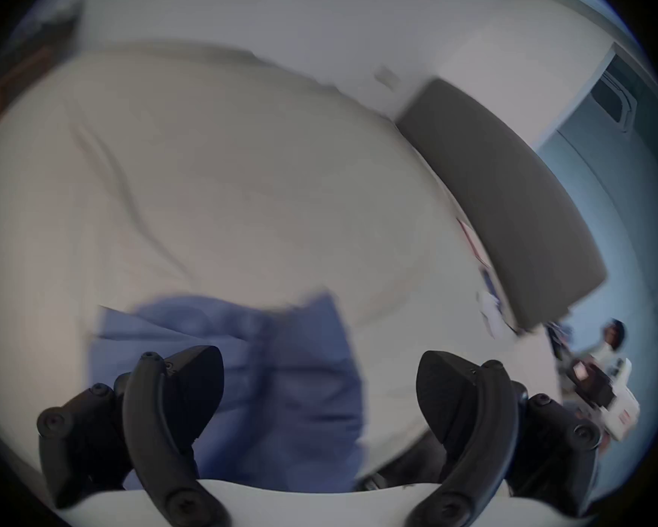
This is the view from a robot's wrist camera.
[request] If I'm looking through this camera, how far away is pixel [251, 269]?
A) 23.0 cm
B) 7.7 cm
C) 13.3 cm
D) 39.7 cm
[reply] A) 23.0 cm
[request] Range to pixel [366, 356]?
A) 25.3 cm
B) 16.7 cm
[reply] A) 25.3 cm
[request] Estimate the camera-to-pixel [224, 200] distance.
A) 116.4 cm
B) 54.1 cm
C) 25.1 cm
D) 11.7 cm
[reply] C) 25.1 cm
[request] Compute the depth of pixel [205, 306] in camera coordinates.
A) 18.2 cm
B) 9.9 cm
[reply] A) 18.2 cm
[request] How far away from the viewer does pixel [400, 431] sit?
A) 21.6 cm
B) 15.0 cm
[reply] A) 21.6 cm
